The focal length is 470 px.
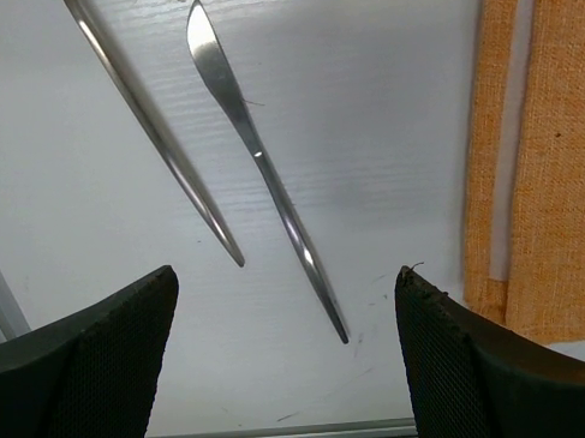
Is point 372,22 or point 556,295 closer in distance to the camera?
point 372,22

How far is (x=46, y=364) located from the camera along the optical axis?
0.255 feet

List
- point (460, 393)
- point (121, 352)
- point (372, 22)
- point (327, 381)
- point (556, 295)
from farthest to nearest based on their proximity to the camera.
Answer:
1. point (327, 381)
2. point (556, 295)
3. point (372, 22)
4. point (121, 352)
5. point (460, 393)

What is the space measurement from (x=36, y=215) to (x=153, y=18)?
133 millimetres

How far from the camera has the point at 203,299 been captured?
297 millimetres

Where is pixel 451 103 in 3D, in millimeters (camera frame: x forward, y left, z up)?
(233, -79, 57)

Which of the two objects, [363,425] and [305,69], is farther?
[363,425]

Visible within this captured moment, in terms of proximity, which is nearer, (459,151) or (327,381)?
(459,151)

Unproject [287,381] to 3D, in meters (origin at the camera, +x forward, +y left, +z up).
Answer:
(0.329, 0.003, -0.113)

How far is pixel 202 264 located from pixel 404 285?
0.560ft

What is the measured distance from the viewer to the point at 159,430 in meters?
0.359

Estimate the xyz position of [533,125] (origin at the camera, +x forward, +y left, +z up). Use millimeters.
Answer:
(222, -115, 45)

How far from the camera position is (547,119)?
0.221 meters

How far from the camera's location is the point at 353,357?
316mm

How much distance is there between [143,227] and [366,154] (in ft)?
0.436

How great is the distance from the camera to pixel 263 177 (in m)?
0.253

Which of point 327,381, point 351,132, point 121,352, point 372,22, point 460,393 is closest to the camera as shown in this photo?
point 460,393

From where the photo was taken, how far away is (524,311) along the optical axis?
0.876 feet

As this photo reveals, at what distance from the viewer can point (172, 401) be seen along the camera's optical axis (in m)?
0.343

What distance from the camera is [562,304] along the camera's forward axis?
26.6 centimetres

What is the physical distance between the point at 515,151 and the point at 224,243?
16.3 cm

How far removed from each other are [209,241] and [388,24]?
0.494 feet

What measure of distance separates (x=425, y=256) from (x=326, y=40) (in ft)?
0.442
